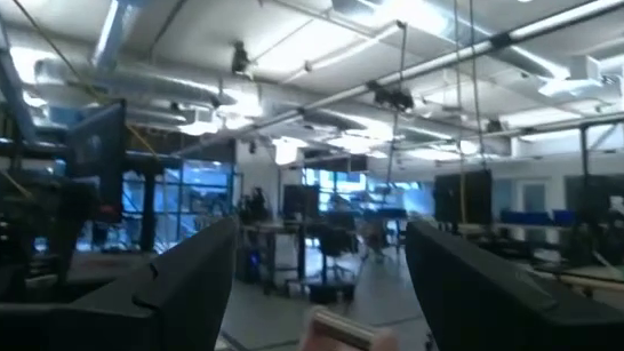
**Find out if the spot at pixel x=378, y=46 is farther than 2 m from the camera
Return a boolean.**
True

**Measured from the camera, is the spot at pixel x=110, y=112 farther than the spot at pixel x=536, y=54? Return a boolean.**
False

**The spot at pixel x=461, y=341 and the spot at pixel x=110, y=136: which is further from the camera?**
The spot at pixel x=110, y=136.

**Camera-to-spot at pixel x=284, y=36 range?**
3.84 m.

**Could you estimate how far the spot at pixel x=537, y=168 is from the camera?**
4.95 m.

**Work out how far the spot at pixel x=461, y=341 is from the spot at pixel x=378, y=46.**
4.26 m.

